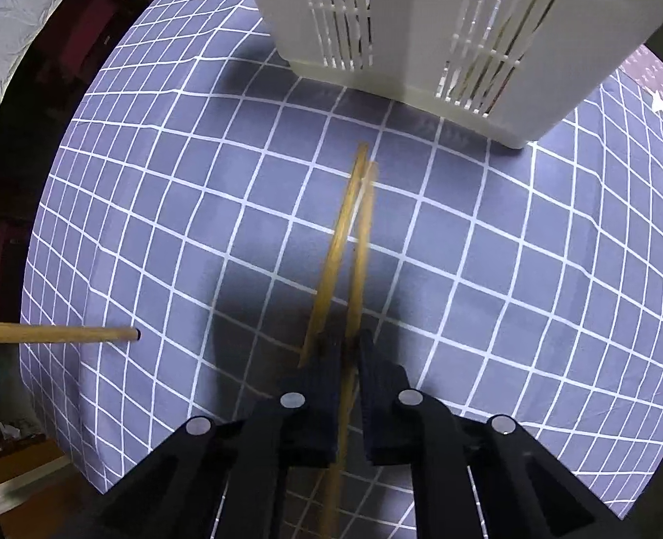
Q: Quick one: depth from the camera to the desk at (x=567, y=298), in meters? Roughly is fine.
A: Approximately 0.11 m.
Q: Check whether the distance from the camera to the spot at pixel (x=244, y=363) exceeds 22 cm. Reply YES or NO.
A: NO
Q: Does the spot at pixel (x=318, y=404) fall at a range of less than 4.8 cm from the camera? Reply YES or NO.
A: NO
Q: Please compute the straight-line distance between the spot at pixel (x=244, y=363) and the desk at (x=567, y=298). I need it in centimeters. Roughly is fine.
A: That's roughly 16 cm.
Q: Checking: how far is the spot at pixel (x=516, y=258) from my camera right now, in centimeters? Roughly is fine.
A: The spot at pixel (x=516, y=258) sits about 12 cm away.
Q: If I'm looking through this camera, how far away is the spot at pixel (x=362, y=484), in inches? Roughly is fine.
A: Maybe 5 in.
